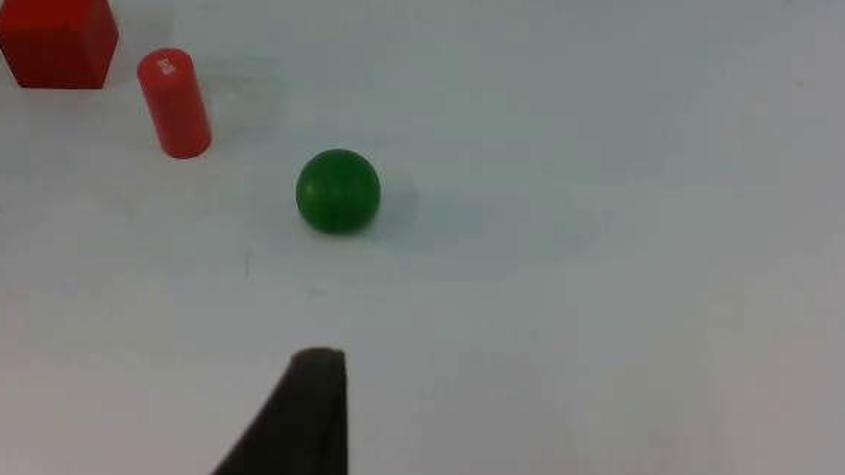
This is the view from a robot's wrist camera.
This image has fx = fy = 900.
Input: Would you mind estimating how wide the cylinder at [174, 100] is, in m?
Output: ~0.029 metres
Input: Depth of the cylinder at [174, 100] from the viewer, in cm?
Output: ~47.5 centimetres
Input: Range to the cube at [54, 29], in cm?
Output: ~51.0 centimetres
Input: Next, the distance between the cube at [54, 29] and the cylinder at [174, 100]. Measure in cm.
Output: ~9.3 centimetres
